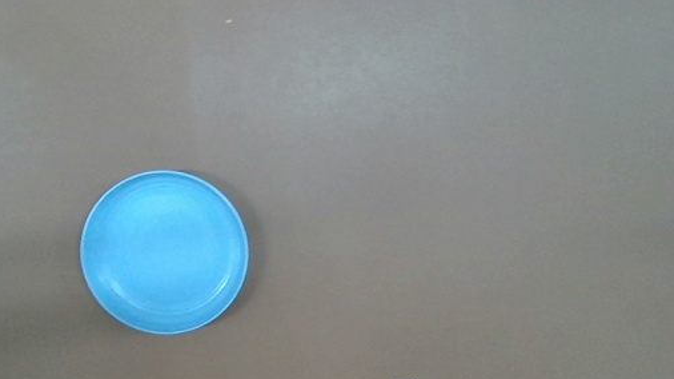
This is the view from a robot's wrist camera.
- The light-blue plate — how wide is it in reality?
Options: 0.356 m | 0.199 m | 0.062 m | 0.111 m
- 0.199 m
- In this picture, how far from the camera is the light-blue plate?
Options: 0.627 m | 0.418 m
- 0.627 m
